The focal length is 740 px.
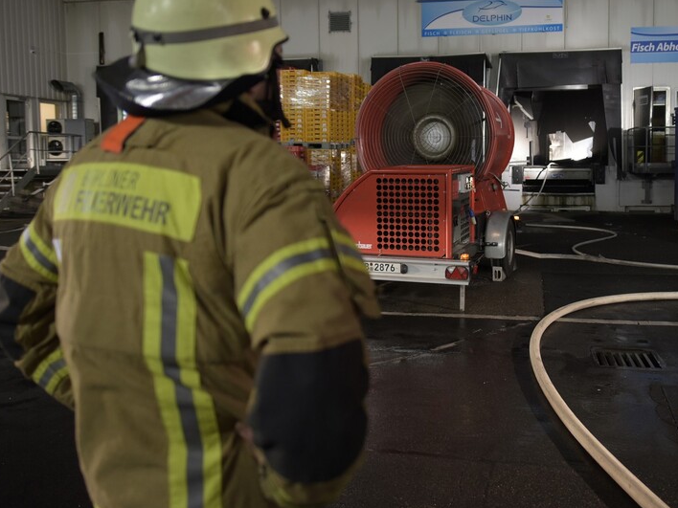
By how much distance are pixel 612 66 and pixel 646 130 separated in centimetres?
211

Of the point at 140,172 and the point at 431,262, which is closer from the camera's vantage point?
the point at 140,172

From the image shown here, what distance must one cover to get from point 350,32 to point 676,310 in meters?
15.6

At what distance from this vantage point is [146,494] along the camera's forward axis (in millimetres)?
1485

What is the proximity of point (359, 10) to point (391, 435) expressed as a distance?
18505 millimetres

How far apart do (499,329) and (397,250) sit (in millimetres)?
1321

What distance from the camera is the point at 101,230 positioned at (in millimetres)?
1458

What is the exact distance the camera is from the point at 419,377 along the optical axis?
5.57 m

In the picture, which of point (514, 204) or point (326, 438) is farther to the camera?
point (514, 204)

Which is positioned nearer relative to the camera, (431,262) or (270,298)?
(270,298)

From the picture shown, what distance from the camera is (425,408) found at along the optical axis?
4.89m

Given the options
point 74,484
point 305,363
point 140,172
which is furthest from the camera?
point 74,484

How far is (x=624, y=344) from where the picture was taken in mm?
6339

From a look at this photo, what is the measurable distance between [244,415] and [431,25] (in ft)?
67.1

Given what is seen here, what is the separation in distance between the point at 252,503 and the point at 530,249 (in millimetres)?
11581

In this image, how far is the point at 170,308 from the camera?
1.41m

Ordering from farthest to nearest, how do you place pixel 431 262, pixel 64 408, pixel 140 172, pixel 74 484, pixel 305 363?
pixel 431 262
pixel 64 408
pixel 74 484
pixel 140 172
pixel 305 363

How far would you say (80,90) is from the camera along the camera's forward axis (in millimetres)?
22937

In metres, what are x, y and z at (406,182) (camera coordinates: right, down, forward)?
(0.68, -0.72, 7.42)

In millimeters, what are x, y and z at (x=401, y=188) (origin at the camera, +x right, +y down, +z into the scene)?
(635, -658, 7458)

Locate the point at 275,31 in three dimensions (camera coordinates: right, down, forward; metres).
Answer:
(-0.13, -0.47, 1.57)

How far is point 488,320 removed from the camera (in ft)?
24.1

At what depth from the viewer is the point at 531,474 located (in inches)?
150
